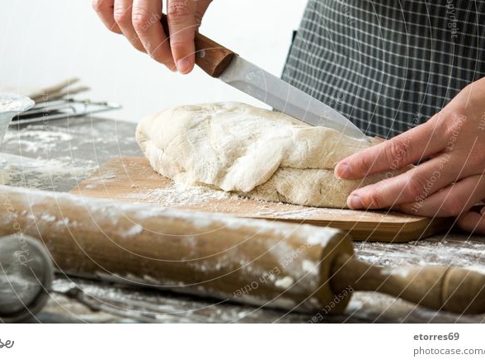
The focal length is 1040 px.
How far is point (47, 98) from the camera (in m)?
1.28
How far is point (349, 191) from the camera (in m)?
0.92
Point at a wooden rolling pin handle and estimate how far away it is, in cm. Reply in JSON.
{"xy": [421, 284], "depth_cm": 72.1}
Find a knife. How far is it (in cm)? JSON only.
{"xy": [266, 87], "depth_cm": 97.1}
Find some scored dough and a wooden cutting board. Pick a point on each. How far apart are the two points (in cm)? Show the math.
Scored dough: pixel (250, 152), depth ≈ 96.3 cm
Wooden cutting board: pixel (206, 200), depth ≈ 94.4 cm
Difference across the image ≈ 5.9 cm
Depth difference = 96.3 - 94.4 = 1.9 cm
Distance = sqrt(difference across the image^2 + depth difference^2) = sqrt(5.9^2 + 1.9^2) = 6.2 cm
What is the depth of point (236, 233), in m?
0.75
